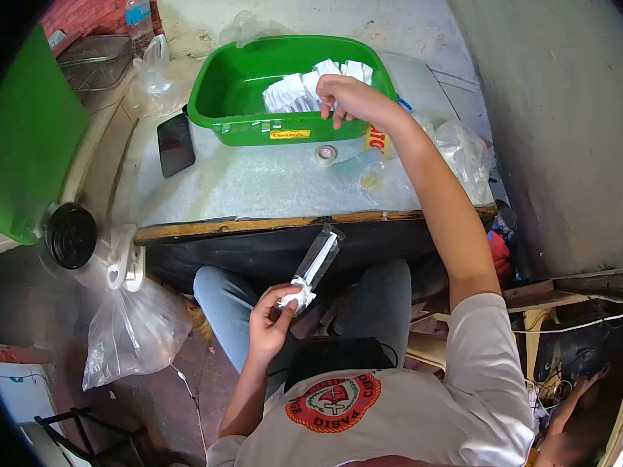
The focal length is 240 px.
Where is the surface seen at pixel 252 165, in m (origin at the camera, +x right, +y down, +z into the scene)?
(-0.118, -0.135, 0.451)

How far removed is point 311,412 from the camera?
24.8 cm

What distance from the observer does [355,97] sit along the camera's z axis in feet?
0.805

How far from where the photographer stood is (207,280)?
52.8cm

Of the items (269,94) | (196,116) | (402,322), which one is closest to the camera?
(196,116)

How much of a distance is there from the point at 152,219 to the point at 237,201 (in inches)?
7.44

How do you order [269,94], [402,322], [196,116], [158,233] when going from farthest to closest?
[402,322], [269,94], [158,233], [196,116]

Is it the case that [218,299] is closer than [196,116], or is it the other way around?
[196,116]

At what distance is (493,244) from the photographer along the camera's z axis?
0.940 meters

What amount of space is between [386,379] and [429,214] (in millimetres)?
241

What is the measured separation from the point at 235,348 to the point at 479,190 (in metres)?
0.657

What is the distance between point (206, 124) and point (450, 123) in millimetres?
489

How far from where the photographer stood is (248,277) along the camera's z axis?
602 millimetres

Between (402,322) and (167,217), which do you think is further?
(402,322)

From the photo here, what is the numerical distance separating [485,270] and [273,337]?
313 millimetres

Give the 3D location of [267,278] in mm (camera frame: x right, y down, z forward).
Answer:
(-110, 112, 588)

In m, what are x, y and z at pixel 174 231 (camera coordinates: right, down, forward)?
(-0.259, -0.006, 0.398)

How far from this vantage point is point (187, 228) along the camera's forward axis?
0.409 m

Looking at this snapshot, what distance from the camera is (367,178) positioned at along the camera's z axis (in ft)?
1.387

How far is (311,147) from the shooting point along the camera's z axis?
466mm

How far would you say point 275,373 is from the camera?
18.44 inches

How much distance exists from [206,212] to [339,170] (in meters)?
0.268

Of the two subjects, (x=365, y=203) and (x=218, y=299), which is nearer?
(x=365, y=203)
